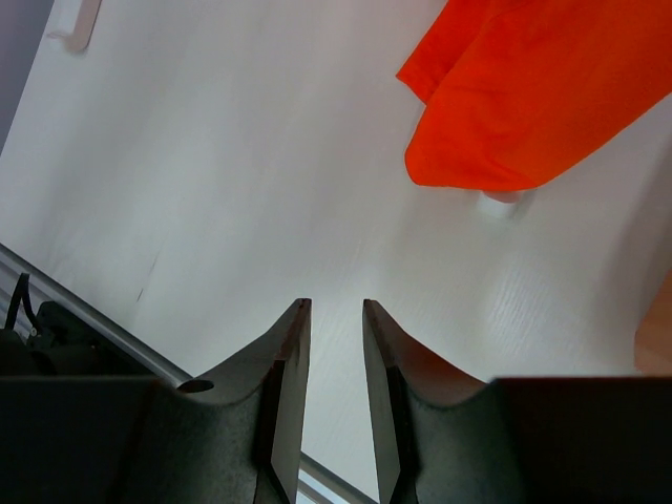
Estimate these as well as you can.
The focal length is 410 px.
Prompt: Could you estimate how far the surface at 307,51 is from the camera, in m?
Response: From the lens, the surface at 307,51 is about 0.384 m away.

Prompt: What's the depth to the surface at 53,165, in m?
Response: The surface at 53,165 is at a depth of 0.486 m.

Prompt: what is distance of the surface at 240,204 to the camera
I need it in m.
Response: The surface at 240,204 sits 0.401 m from the camera.

